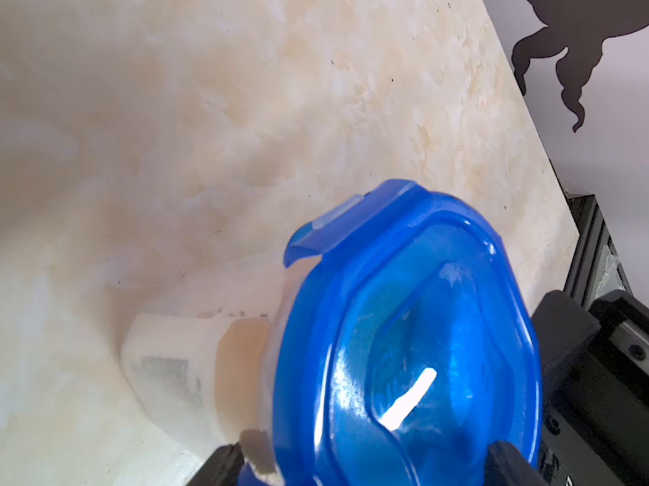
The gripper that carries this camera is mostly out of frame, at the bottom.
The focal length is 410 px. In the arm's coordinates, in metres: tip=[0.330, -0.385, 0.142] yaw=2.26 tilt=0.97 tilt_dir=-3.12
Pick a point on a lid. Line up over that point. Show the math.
Lid: pixel (402, 393)
Going straight down, the gripper lands at: (168, 407)
Gap right in the image ≈ 0.011 m
Gap up in the image ≈ 0.015 m
Image right, in the arm's axes = (cos(yaw), sin(yaw)) = (cos(2.26), sin(2.26)) = (-0.636, 0.772)
Image up, in the arm's axes = (-sin(yaw), cos(yaw)) = (-0.772, -0.636)
Move = gap right × image right + gap up × image up = 0.011 × (-0.636, 0.772) + 0.015 × (-0.772, -0.636) = (-0.019, -0.001) m
New position = tip + move = (0.330, -0.385) + (-0.019, -0.001) = (0.311, -0.386) m
Distance to move = √((-0.019)² + (-0.001)²) = 0.019 m
Lined up to begin with (within 0.02 m)? 0.019 < 0.02, so yes
